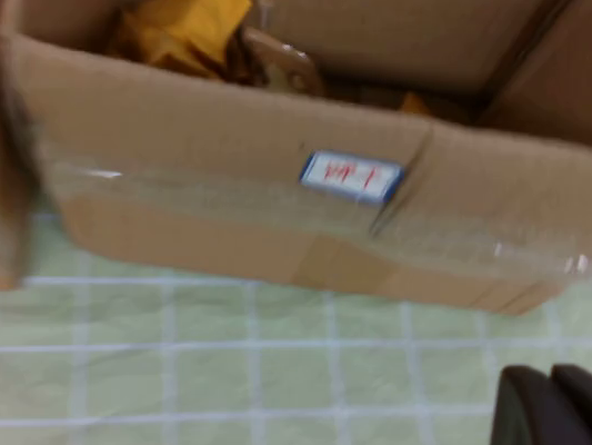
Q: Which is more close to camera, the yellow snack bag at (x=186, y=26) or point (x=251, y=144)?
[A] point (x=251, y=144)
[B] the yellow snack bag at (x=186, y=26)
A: [A]
